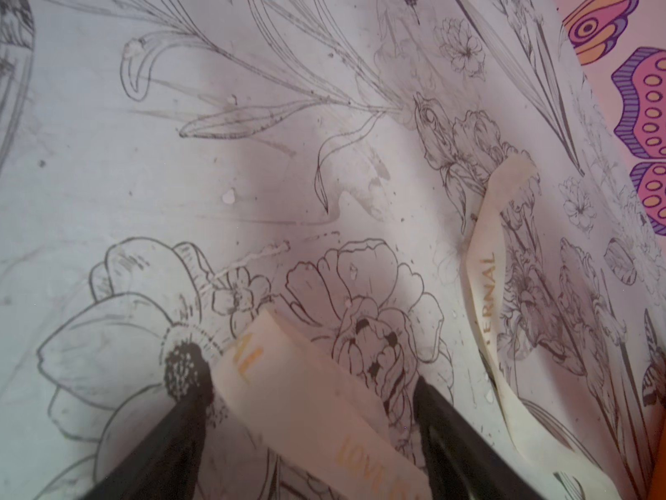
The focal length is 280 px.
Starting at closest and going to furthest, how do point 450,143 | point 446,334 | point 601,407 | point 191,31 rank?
point 191,31 → point 446,334 → point 450,143 → point 601,407

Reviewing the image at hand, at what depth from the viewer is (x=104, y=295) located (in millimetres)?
88

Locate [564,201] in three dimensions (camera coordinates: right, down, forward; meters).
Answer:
(0.209, -0.041, 0.274)

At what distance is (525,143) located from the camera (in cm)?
25.9

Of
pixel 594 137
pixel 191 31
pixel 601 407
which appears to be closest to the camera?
pixel 191 31

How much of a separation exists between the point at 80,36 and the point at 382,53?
0.532 ft

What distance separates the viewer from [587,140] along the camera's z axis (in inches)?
13.16

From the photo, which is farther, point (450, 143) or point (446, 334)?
point (450, 143)

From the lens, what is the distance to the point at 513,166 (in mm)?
239

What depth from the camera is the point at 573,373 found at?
221 millimetres

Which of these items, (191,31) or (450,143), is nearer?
(191,31)

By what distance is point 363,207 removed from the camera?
0.152 metres

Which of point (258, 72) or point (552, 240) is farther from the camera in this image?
point (552, 240)

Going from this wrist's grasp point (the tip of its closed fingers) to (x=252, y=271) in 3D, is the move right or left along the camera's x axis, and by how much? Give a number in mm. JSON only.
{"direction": "left", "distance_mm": 24}

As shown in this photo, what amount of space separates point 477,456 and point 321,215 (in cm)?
9.9

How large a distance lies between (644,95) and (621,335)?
29.6 cm

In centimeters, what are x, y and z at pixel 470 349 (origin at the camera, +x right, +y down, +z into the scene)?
(7.9, 5.4, 17.2)

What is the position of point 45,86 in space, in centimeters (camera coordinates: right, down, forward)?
(-10.1, -5.4, 8.9)

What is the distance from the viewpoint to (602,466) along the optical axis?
215 millimetres

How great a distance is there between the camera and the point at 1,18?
0.281 ft

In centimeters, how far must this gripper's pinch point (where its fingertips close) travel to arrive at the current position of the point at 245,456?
3.2

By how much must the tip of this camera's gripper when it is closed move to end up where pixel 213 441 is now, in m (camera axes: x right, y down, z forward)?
(-0.033, 0.014, 0.002)

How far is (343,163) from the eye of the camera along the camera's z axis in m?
0.151

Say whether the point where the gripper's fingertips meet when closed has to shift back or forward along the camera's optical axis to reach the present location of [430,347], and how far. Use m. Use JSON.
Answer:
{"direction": "forward", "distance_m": 0.061}

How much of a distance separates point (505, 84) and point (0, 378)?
35.8cm

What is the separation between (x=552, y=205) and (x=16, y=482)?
1.141ft

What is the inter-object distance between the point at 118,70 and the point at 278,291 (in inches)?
4.09
